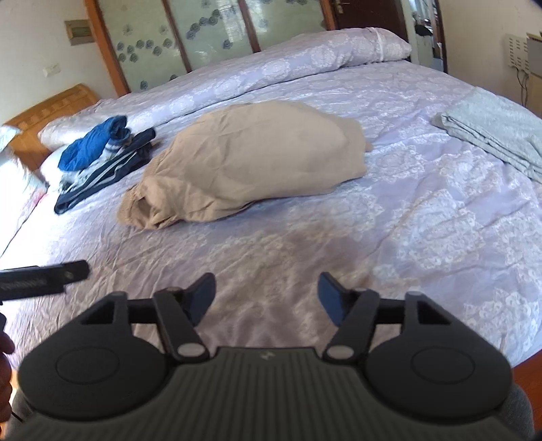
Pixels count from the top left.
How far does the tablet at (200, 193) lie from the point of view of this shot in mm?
This image doesn't seem to have a tablet in it.
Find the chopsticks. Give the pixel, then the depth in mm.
No chopsticks in view, so I can't say.
Give a pixel on the beige pants, and its distance along the optical axis in mm.
(251, 159), 311 mm
